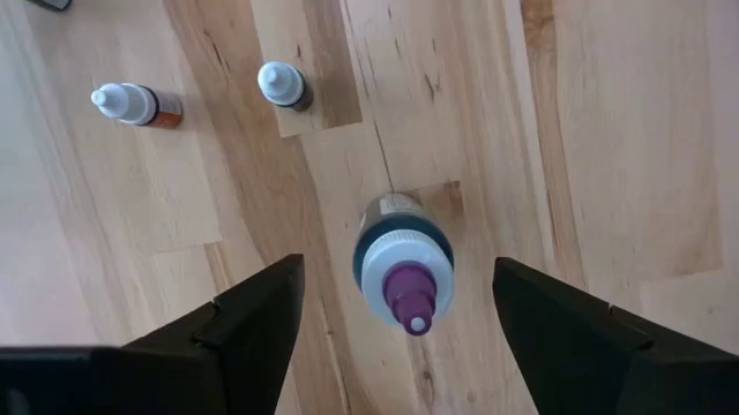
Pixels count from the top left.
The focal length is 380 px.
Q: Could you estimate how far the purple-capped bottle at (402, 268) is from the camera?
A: It's about 0.10 m away.
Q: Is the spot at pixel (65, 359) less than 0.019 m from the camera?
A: nope
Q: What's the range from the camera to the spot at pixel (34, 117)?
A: I'd say 0.20 m.
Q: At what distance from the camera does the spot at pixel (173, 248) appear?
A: That's 0.20 m.
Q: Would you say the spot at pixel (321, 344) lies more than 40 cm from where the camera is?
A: nope
